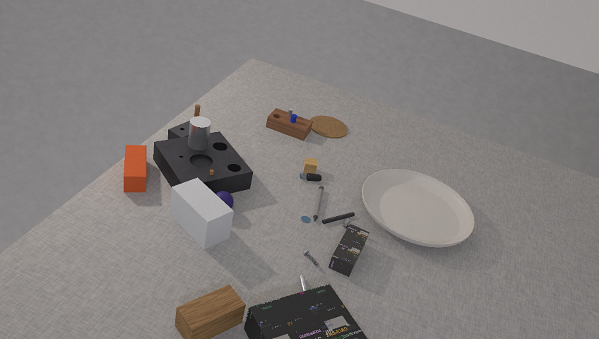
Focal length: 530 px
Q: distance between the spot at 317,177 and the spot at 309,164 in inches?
1.3
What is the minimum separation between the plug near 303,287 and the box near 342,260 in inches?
2.2
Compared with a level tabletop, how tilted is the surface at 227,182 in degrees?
90
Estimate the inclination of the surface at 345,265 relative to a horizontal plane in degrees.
89
